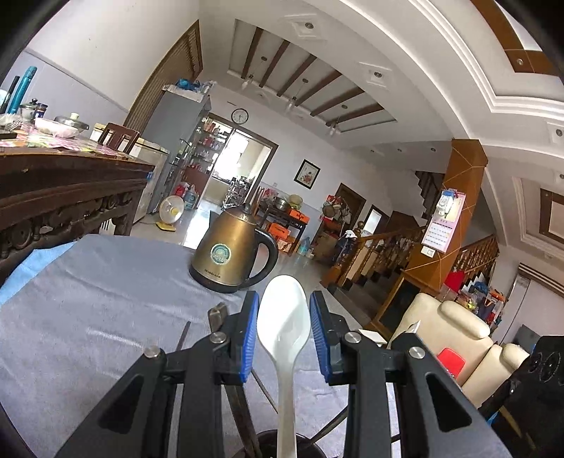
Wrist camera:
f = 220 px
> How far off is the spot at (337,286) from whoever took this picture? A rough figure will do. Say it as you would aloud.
Three hundred twenty-nine centimetres.
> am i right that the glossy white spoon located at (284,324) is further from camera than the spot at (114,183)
No.
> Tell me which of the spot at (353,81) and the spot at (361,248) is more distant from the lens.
The spot at (361,248).
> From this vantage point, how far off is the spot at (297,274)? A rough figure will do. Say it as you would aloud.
Three hundred forty-nine centimetres.
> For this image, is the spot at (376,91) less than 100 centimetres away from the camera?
No.
